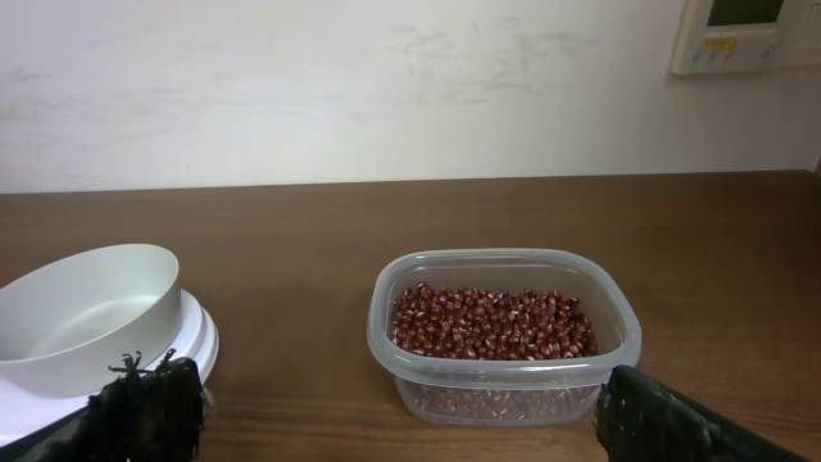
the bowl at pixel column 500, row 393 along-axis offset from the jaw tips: 9.9 cm
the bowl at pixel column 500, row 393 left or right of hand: right
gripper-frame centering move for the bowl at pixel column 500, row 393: right: 5.1 cm; down: 10.5 cm
